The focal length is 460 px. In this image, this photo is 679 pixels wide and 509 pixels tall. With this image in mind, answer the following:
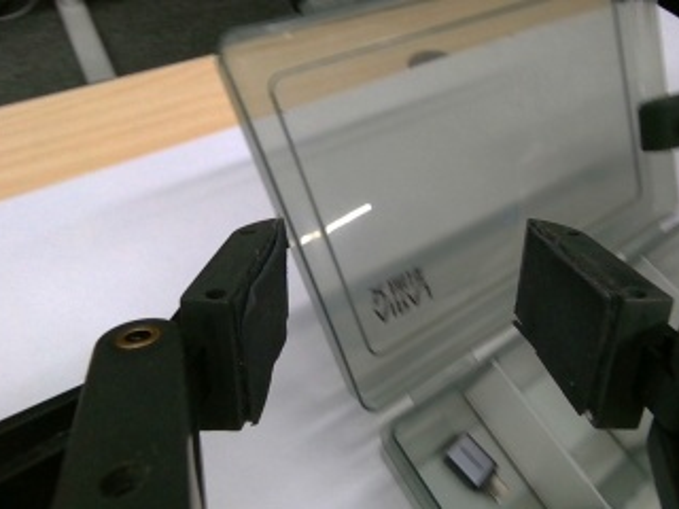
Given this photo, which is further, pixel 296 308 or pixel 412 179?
pixel 296 308

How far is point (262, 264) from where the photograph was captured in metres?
0.09

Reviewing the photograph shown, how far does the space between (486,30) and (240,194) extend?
0.490 ft

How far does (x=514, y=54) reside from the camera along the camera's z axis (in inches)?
7.17

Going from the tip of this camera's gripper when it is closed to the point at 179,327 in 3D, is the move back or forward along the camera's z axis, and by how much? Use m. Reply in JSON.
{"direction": "back", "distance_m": 0.034}

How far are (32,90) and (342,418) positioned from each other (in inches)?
52.46

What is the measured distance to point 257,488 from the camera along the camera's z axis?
0.598 feet

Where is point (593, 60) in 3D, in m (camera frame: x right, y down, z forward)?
(0.115, -0.088, 0.199)

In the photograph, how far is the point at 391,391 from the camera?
175 millimetres

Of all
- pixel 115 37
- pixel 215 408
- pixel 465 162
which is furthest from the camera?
pixel 115 37

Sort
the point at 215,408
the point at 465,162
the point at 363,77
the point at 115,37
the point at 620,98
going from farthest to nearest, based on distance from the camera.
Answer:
the point at 115,37 > the point at 620,98 > the point at 465,162 > the point at 363,77 > the point at 215,408

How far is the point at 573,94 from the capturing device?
0.20 metres

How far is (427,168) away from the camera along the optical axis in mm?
172

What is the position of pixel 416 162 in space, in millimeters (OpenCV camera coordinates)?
(29, -34, 169)

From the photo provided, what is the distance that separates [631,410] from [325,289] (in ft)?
0.33

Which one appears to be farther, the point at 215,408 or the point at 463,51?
the point at 463,51

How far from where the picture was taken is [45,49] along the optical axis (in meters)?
1.27

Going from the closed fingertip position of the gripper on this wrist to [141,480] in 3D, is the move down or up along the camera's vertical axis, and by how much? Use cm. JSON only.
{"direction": "down", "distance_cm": 1.8}

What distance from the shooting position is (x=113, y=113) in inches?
12.32

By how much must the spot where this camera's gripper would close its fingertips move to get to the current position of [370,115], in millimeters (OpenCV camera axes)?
(-8, -55, 48)

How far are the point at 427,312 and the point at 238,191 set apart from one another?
0.13m

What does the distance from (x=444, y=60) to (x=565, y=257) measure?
4.38 inches

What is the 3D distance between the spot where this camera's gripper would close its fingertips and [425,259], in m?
0.07

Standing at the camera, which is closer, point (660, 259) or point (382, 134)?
point (382, 134)

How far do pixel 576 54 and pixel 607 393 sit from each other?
173 millimetres

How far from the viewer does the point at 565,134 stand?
0.20m

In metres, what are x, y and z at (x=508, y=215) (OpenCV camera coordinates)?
(0.073, -0.017, 0.193)
